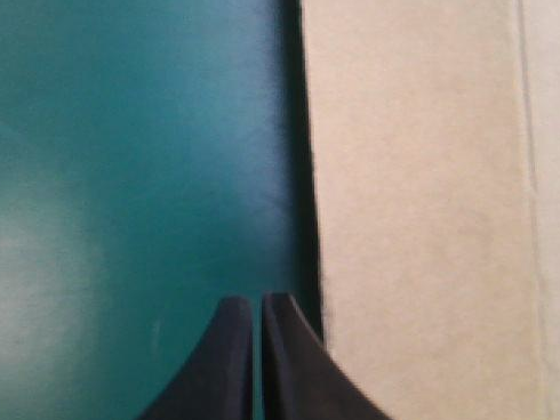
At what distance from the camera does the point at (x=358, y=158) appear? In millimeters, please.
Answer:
224 mm
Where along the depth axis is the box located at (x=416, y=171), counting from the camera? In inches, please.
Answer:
8.9 in
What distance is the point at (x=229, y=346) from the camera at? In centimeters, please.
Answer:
9.4 cm
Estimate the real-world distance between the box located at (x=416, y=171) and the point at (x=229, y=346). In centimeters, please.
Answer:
15.1 cm
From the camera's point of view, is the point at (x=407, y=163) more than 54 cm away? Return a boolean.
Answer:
false
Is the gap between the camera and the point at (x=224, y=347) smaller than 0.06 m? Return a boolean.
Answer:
false
